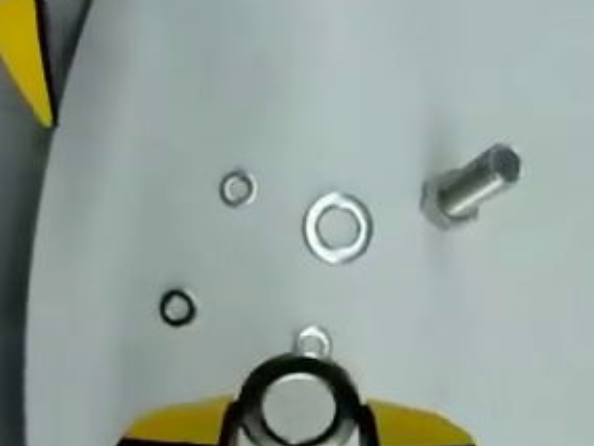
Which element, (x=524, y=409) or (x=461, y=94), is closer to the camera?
(x=524, y=409)

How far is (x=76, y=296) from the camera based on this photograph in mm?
212

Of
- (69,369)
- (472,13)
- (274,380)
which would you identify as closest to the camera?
(274,380)

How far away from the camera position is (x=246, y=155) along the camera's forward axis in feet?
0.77

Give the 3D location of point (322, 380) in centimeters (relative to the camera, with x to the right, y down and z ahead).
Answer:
(0.8, 4.7, 12.6)

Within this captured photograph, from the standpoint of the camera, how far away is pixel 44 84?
0.12 meters

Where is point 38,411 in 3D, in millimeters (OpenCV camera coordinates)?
(-141, 105, 198)

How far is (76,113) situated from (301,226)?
14.8 centimetres

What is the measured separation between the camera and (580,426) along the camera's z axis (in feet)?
0.70

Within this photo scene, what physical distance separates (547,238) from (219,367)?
7.90 inches

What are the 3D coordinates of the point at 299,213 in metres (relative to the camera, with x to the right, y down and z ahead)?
(0.001, -0.005, 0.229)

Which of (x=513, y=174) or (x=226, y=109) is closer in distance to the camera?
(x=513, y=174)

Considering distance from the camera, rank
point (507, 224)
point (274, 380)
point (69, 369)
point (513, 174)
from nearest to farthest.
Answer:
point (274, 380) → point (513, 174) → point (69, 369) → point (507, 224)

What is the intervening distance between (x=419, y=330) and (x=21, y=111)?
0.857 feet

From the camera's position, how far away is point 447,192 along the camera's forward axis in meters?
0.21

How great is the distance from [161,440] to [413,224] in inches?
7.13

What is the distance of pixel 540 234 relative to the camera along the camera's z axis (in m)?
0.24

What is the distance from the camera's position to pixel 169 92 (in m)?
0.24

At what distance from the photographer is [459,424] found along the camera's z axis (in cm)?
21.2

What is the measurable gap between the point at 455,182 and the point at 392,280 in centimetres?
6.0

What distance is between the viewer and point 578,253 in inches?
9.30

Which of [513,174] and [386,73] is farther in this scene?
[386,73]
